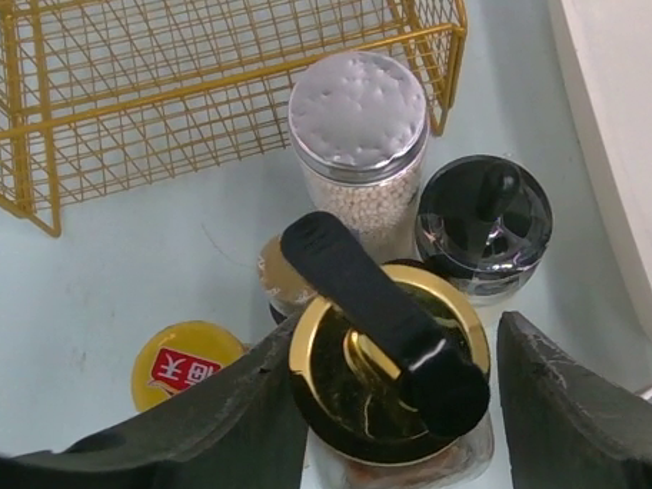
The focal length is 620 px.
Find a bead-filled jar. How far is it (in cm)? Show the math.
Location: (359, 102)
Endpoints: (299, 157), (422, 157)
Size in pixels = 422 - 299 = 123 px
Physical size ≈ 5.0 cm
Depth = focal length × physical size / size in pixels = 620 × 5.0 / 123 = 25.2 cm
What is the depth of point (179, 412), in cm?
8.8
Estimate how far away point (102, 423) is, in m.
0.35
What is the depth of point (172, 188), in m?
0.40
